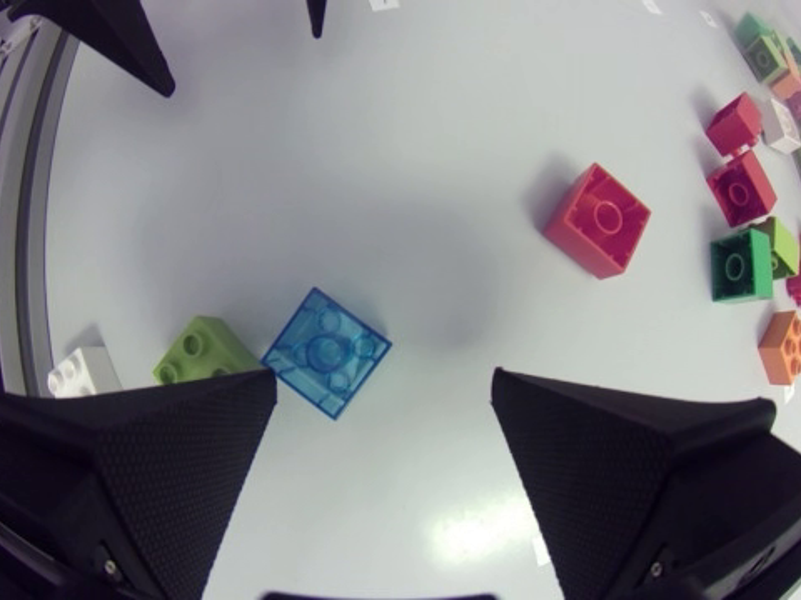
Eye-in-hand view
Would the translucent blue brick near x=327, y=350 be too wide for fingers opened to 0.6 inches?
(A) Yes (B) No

(A)

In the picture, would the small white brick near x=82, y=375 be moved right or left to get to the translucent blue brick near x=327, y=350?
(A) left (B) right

(B)

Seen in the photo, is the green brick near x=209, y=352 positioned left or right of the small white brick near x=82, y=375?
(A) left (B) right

(B)

